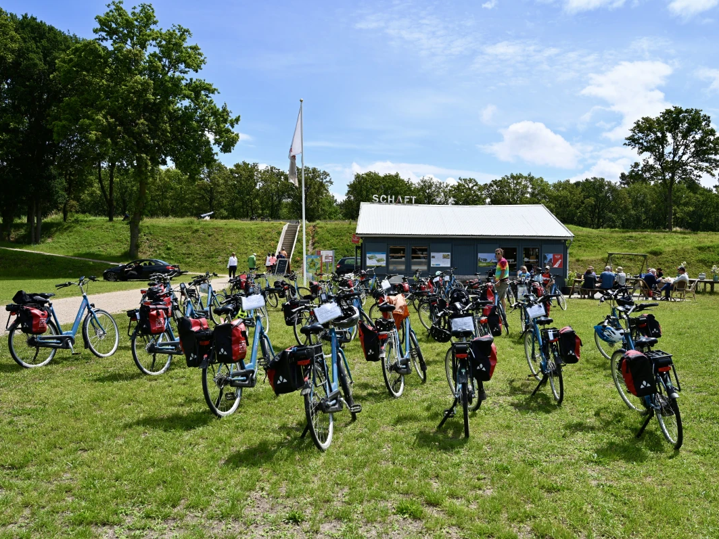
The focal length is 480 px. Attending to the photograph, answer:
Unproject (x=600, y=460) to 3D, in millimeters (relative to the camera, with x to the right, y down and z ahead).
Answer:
(2076, 1639, 4089)

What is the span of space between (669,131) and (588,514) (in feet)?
177

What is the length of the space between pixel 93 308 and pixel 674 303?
17.0m

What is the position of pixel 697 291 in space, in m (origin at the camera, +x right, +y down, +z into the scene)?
(14.79, 0.95, 20.69)

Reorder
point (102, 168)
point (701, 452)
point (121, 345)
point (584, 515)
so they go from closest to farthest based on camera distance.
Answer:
point (584, 515), point (701, 452), point (121, 345), point (102, 168)

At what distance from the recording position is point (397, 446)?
14.4ft

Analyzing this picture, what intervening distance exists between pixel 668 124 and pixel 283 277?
151 feet

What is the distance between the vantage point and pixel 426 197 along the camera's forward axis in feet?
220

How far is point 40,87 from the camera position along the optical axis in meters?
30.7

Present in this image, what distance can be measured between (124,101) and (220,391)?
2720 cm

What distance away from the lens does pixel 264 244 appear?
113 ft

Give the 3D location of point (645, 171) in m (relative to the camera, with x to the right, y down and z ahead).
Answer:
(28.95, -9.92, 47.98)

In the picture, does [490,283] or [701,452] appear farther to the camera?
[490,283]

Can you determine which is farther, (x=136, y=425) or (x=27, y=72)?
(x=27, y=72)

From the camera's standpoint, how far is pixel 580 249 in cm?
3390

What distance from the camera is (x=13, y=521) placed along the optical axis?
3.32m

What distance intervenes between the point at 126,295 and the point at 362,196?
49260mm

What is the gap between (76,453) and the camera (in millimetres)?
4350

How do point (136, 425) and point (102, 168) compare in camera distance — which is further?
point (102, 168)

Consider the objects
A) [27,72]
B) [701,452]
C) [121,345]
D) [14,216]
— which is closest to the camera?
[701,452]

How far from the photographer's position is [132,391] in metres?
6.15

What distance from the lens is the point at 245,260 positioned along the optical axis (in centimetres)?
3234

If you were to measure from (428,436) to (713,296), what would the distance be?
62.2 feet
